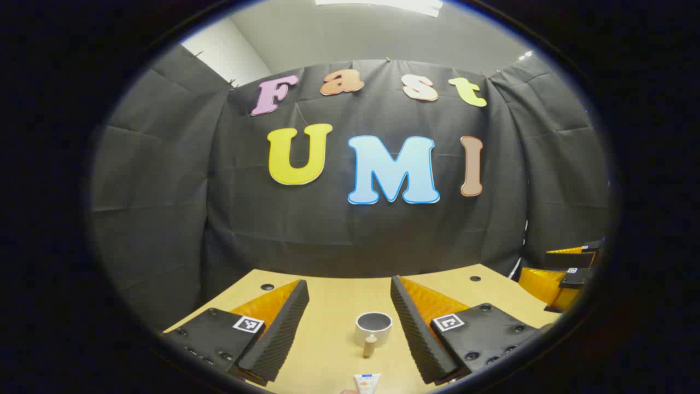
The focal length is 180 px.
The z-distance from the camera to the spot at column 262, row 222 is 72.0 centimeters.
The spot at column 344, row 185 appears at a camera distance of 70.7 centimeters.
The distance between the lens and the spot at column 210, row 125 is 65.9 centimeters.
